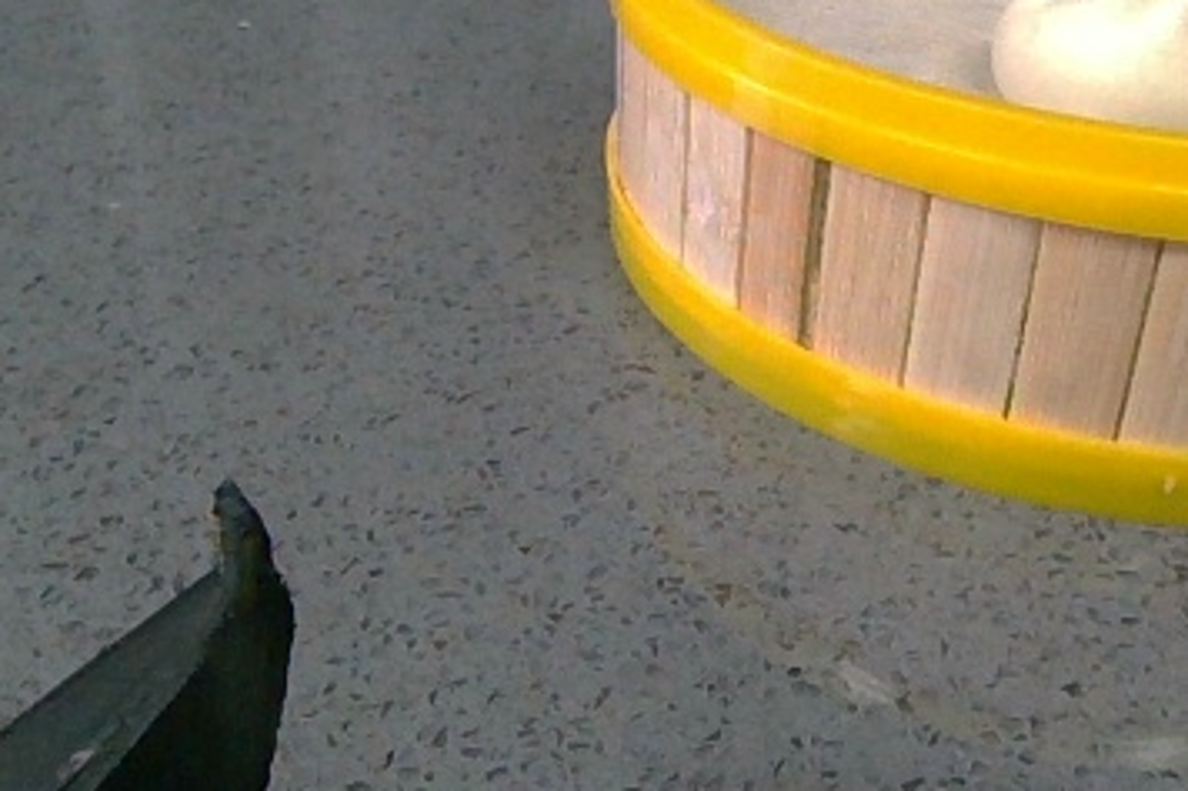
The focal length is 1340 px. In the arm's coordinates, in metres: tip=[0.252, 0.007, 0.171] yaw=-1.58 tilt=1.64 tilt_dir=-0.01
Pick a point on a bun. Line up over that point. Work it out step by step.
Bun: at (1139, 41)
Where the gripper would land: below the image
Error right in the image ~ 0.076 m
Error up in the image ~ 0.179 m
Image right, in the arm's axes = (cos(yaw), sin(yaw)) = (cos(-1.58), sin(-1.58)) = (-0.009, -1.000)
Image up, in the arm's axes = (-sin(yaw), cos(yaw)) = (1.000, -0.009)
Move = error right * image right + error up * image up = 0.076 * (-0.009, -1.000) + 0.179 * (1.000, -0.009) = (0.178, -0.078) m
Target = tip + move = (0.252, 0.007) + (0.178, -0.078) = (0.430, -0.071) m
Length of the move = sqrt(0.178**2 + (-0.078)**2) = 0.194 m
Already lined up (within 0.02 m)? 0.194 >= 0.02, so no
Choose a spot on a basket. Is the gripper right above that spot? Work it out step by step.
Basket: at (1116, 335)
Where the gripper would land: below the image
Error right in the image ~ 0.053 m
Error up in the image ~ 0.099 m
Image right, in the arm's axes = (cos(yaw), sin(yaw)) = (cos(-1.58), sin(-1.58)) = (-0.009, -1.000)
Image up, in the arm's axes = (-sin(yaw), cos(yaw)) = (1.000, -0.009)
Move = error right * image right + error up * image up = 0.053 * (-0.009, -1.000) + 0.099 * (1.000, -0.009) = (0.099, -0.054) m
Target = tip + move = (0.252, 0.007) + (0.099, -0.054) = (0.351, -0.047) m
Length of the move = sqrt(0.099**2 + (-0.054)**2) = 0.113 m
Lined up (within 0.02 m)? 0.113 >= 0.02, so no
